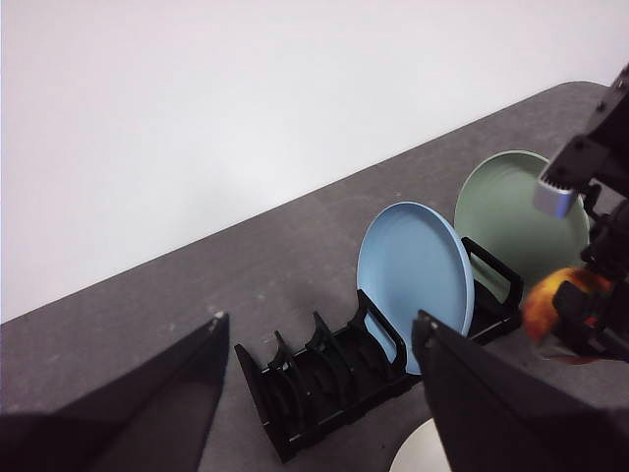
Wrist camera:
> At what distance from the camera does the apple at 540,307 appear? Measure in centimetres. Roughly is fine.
32
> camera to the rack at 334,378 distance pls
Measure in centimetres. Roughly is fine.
55
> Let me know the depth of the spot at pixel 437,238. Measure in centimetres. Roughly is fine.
52
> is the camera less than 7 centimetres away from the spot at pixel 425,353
No.
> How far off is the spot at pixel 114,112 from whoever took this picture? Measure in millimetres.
710
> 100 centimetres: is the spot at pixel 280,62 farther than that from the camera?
No.
